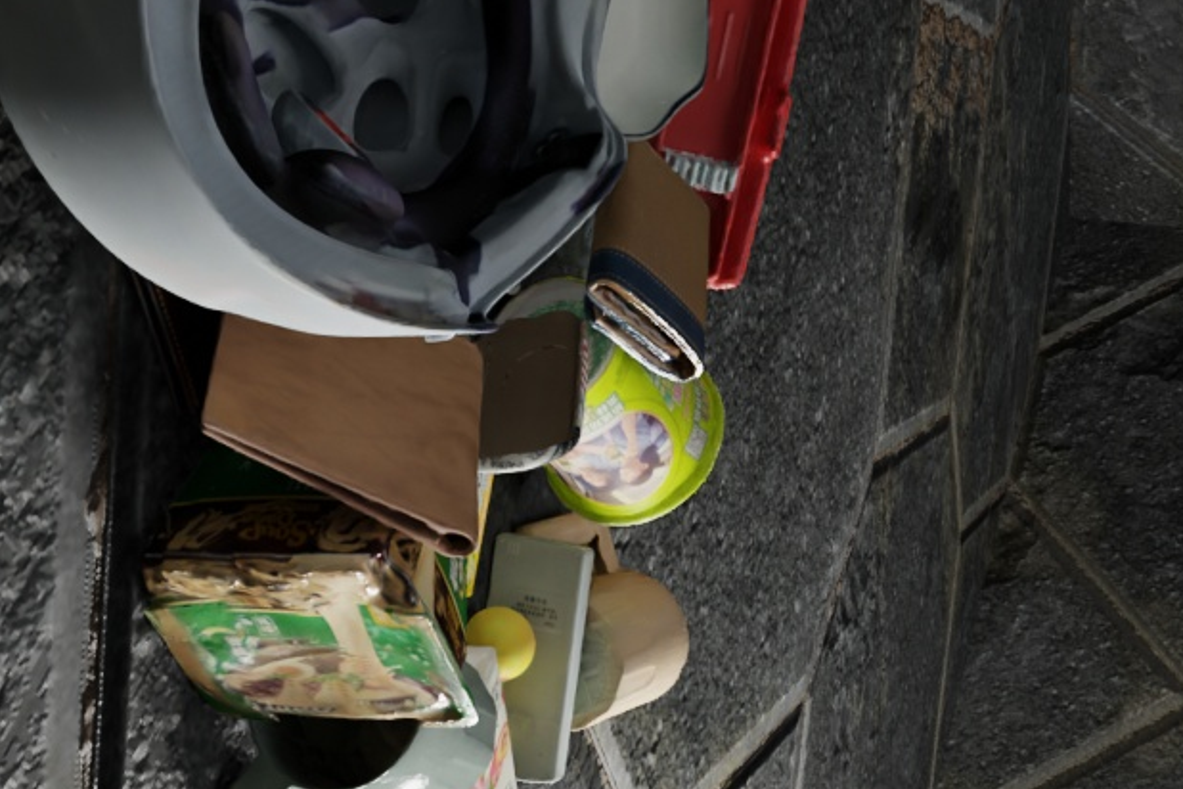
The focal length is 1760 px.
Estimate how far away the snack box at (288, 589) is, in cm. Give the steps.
Opposite edges: (143, 561), (473, 712)
Real span ≈ 14.7 cm
Apparent span = √((473 − 143)² + (712 − 561)²) = 363 px
Depth = focal length × real span ÷ apparent span = 1760 × 14.7 ÷ 363 = 71.3 cm
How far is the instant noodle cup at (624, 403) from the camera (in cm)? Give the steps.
Opposite edges: (577, 287), (579, 515)
Real span ≈ 12.5 cm
Apparent span = √((579 − 577)² + (515 − 287)²) = 228 px
Depth = focal length × real span ÷ apparent span = 1760 × 12.5 ÷ 228 = 96.5 cm
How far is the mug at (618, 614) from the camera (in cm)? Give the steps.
Opposite edges: (565, 513), (621, 715)
Real span ≈ 12.4 cm
Apparent span = √((621 − 565)² + (715 − 513)²) = 210 px
Depth = focal length × real span ÷ apparent span = 1760 × 12.4 ÷ 210 = 103.9 cm
